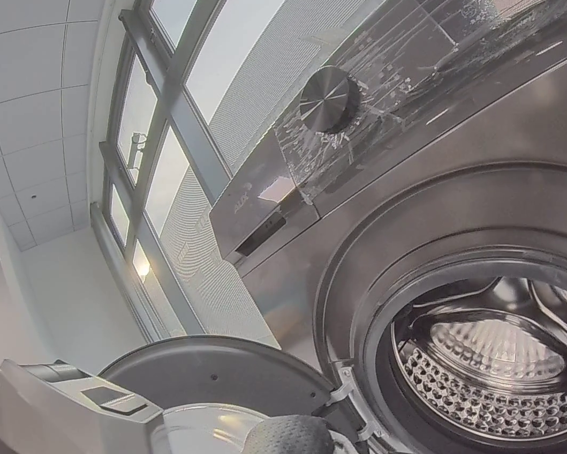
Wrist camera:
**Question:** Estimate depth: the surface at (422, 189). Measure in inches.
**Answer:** 8.4 in

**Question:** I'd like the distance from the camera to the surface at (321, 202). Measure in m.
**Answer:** 0.286 m

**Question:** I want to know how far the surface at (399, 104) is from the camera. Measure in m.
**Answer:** 0.200 m

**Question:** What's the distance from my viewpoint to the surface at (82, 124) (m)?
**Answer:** 2.449 m

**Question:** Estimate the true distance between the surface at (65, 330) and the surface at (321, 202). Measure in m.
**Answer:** 4.247 m

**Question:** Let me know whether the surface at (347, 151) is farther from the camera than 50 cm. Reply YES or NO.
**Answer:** NO

